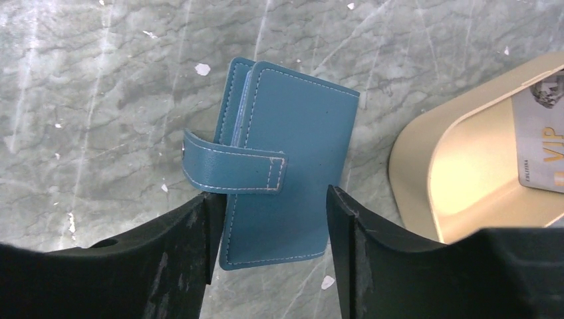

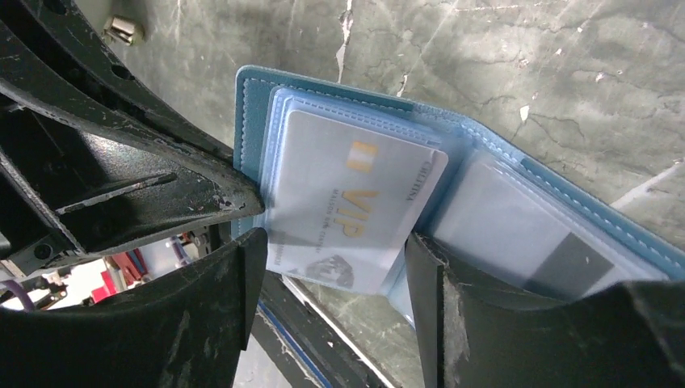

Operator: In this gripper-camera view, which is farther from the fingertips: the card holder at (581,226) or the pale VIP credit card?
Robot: card holder
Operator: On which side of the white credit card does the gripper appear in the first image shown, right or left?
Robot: left
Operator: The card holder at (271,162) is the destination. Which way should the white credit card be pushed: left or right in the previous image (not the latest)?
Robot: left
